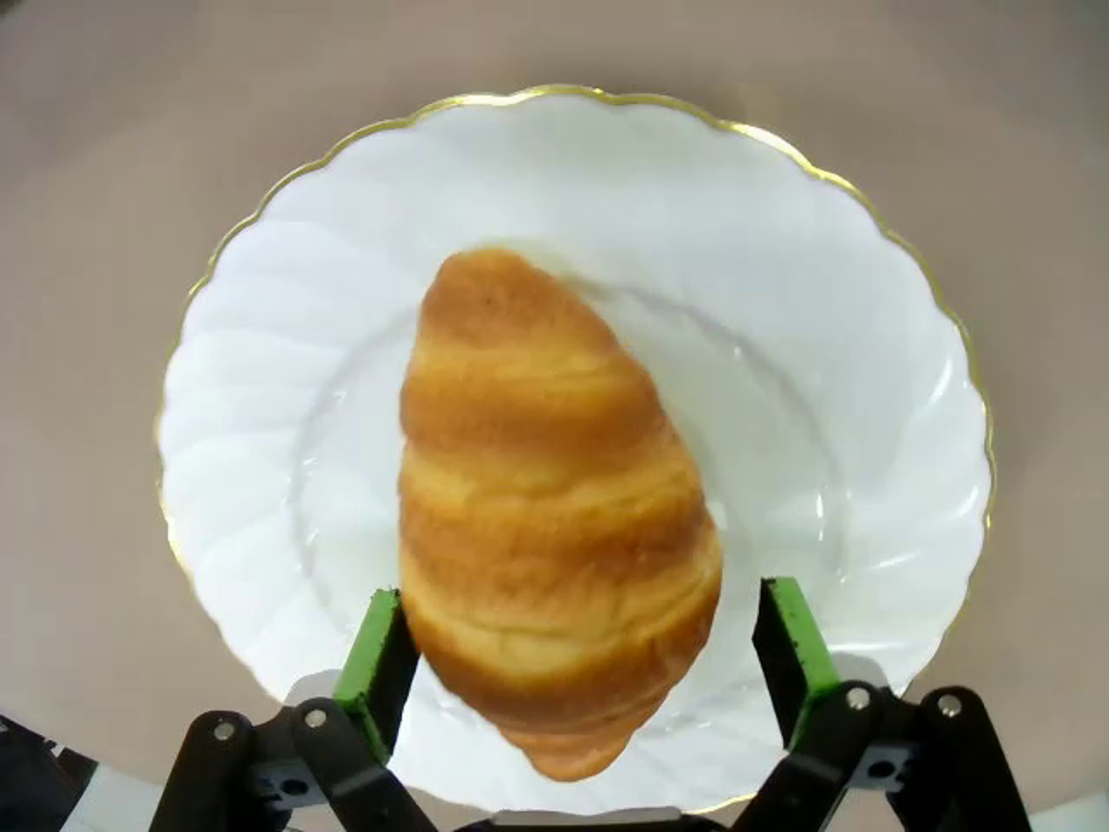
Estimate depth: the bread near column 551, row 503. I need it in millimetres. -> approximately 107 millimetres
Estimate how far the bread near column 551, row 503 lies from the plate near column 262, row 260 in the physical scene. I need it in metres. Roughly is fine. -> approximately 0.08 metres
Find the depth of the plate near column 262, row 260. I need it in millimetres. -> approximately 123 millimetres
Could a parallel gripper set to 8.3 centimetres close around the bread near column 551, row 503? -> yes
